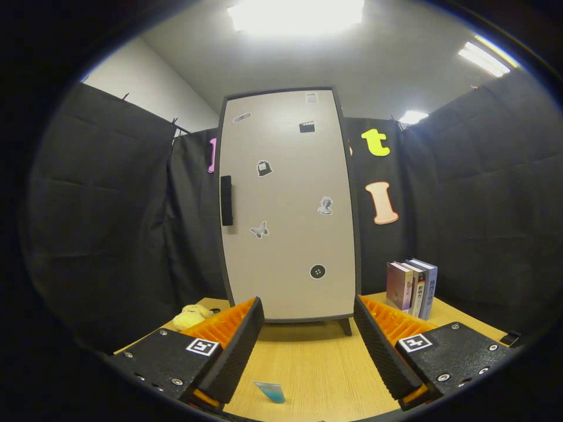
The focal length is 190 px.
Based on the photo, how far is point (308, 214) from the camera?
459 millimetres

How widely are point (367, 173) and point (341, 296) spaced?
3.294ft

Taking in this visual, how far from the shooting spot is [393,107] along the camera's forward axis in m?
2.441

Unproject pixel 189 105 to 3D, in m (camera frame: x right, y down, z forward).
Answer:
(-1.332, -1.651, 2.040)

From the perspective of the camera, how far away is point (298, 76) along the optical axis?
2033mm

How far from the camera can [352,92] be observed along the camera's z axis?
7.447 ft

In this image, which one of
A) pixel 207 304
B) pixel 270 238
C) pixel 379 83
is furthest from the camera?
pixel 379 83

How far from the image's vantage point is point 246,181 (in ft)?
1.601

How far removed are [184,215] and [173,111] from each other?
159.9 centimetres

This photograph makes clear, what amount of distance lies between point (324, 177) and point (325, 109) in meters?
0.249

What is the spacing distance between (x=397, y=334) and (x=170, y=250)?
134.2 centimetres

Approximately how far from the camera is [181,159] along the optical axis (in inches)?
52.82

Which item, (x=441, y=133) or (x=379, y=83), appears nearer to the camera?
(x=441, y=133)

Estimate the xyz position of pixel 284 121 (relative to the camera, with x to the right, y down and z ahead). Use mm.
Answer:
(-1, -290, 491)

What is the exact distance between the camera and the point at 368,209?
1118 millimetres

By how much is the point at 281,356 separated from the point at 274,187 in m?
0.531

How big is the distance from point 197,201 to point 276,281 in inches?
40.21

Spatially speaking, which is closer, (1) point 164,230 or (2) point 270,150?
(2) point 270,150

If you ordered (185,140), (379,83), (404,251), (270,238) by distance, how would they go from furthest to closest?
(379,83) > (185,140) > (404,251) > (270,238)

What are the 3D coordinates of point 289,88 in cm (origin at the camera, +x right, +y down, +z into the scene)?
(0.7, -45.3, 49.8)

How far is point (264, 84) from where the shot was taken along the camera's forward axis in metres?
2.237

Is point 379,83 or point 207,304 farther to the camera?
point 379,83

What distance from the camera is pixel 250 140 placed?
49.8 cm
